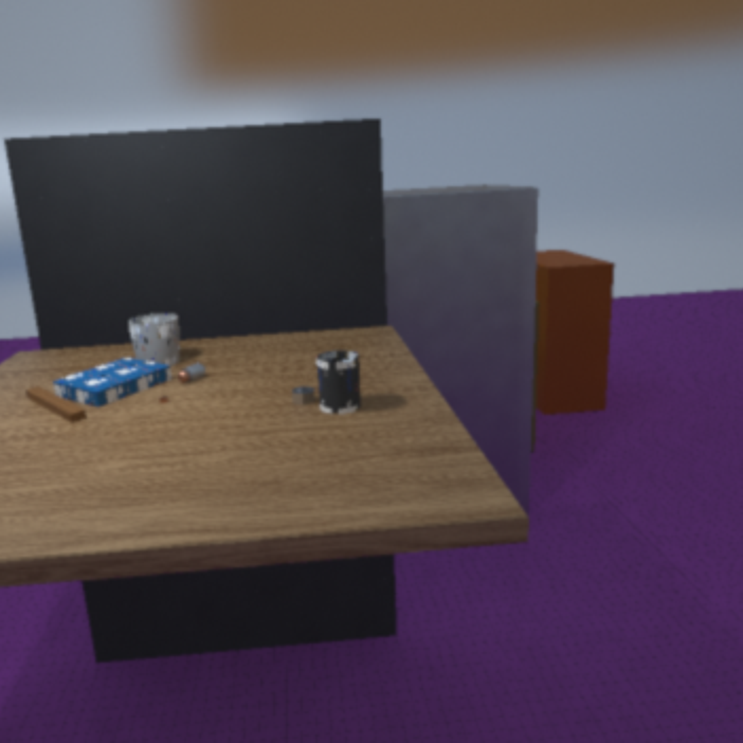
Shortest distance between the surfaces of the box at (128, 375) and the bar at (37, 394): 1.1cm
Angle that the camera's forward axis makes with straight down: 72 deg
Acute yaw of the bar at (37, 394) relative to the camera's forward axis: 48 deg
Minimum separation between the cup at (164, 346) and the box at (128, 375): 1.8cm
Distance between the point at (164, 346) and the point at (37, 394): 22.8cm
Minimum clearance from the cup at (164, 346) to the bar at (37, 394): 17.5cm
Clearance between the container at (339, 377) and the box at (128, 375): 30.0cm
